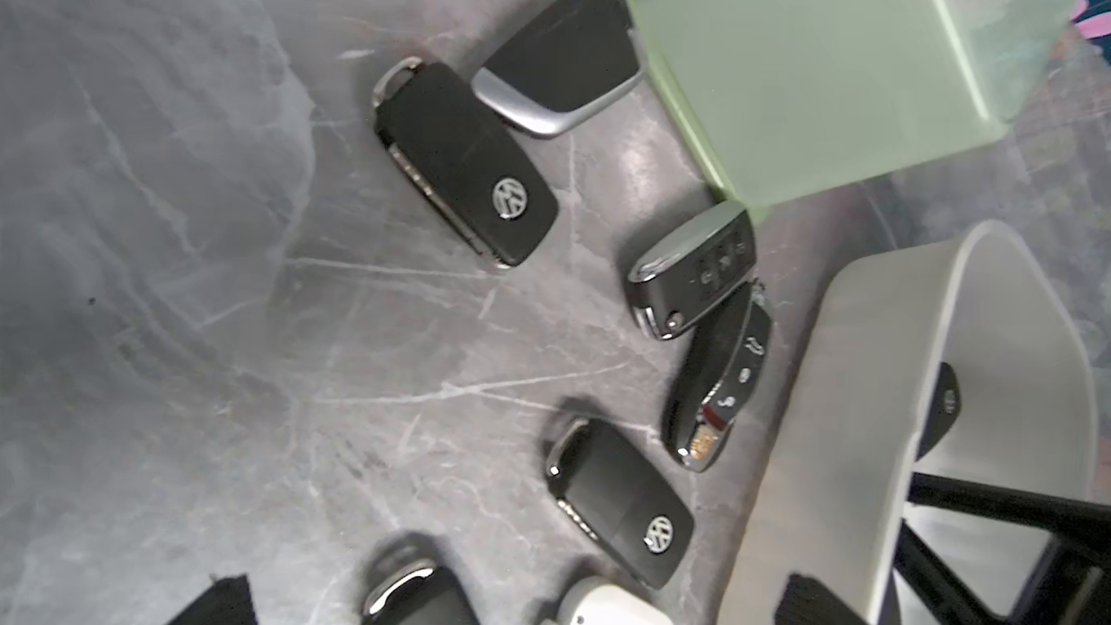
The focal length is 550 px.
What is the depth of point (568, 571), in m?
0.200
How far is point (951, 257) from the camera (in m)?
0.228
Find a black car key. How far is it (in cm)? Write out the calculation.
Pixel: (457, 154)
Opposite edges: (387, 73), (538, 243)
Apparent size = sqrt((538 - 387)^2 + (243 - 73)^2) = 227 px
Actual size ≈ 7.1 cm
Depth = focal length * actual size / apparent size = 550 * 7.1 / 227 = 17.2 cm
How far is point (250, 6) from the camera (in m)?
0.158
